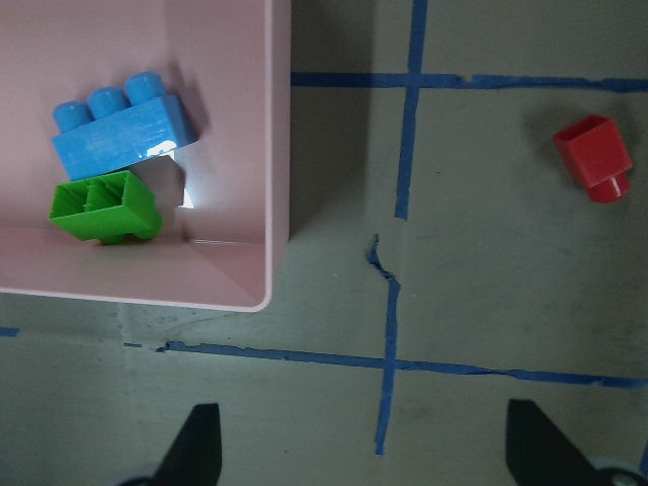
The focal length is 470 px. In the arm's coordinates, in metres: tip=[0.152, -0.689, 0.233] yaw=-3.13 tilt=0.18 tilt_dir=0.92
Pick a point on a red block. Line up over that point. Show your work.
Red block: pixel (592, 149)
Going straight down, the gripper lands at: (373, 241)
Gap right in the picture ~ 0.147 m
Gap up in the picture ~ 0.074 m
Picture right, in the arm's axes = (cos(yaw), sin(yaw)) = (cos(-3.13), sin(-3.13)) = (-1.000, -0.012)
Picture up, in the arm's axes = (-sin(yaw), cos(yaw)) = (0.012, -1.000)
Move = gap right * picture right + gap up * picture up = 0.147 * (-1.000, -0.012) + 0.074 * (0.012, -1.000) = (-0.146, -0.076) m
Target = tip + move = (0.152, -0.689) + (-0.146, -0.076) = (0.006, -0.765) m
Distance to move = sqrt((-0.146)**2 + (-0.076)**2) = 0.165 m
Already lined up (within 0.02 m)? 0.165 >= 0.02, so no
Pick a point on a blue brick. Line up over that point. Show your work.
Blue brick: pixel (125, 136)
Going straight down, the gripper lands at: (373, 241)
Gap right in the picture ~ -0.179 m
Gap up in the picture ~ 0.089 m
Picture right, in the arm's axes = (cos(yaw), sin(yaw)) = (cos(-3.13), sin(-3.13)) = (-1.000, -0.012)
Picture up, in the arm's axes = (-sin(yaw), cos(yaw)) = (0.012, -1.000)
Move = gap right * picture right + gap up * picture up = -0.179 * (-1.000, -0.012) + 0.089 * (0.012, -1.000) = (0.180, -0.087) m
Target = tip + move = (0.152, -0.689) + (0.180, -0.087) = (0.332, -0.776) m
Distance to move = sqrt(0.180**2 + (-0.087)**2) = 0.200 m
Already lined up (within 0.02 m)? 0.200 >= 0.02, so no
